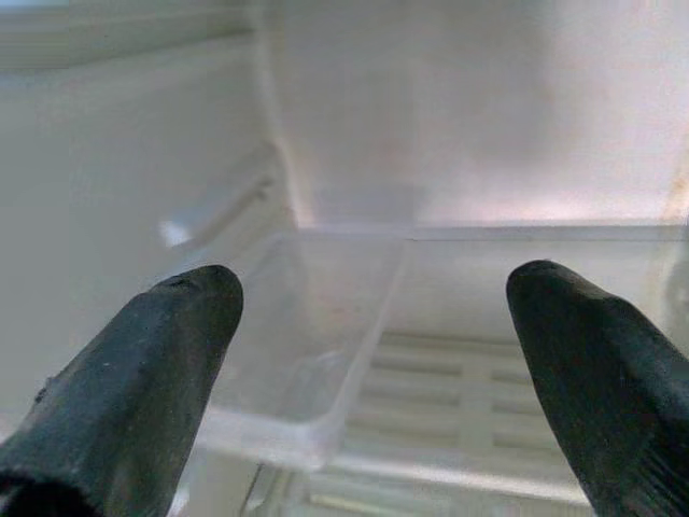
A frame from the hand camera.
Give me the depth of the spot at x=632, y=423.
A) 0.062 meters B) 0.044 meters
A) 0.062 meters
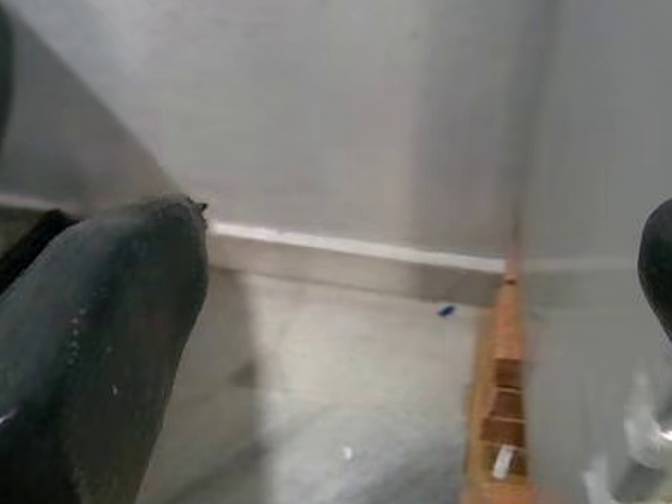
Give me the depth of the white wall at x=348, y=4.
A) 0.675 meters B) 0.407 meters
A) 0.675 meters
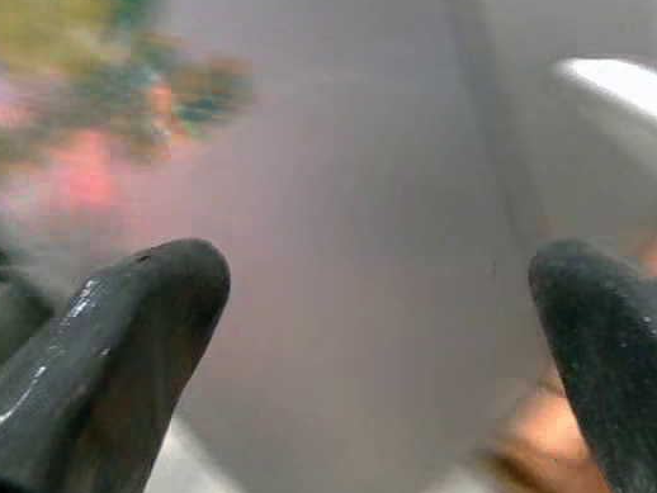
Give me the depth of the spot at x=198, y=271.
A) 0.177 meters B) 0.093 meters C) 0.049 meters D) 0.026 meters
B) 0.093 meters
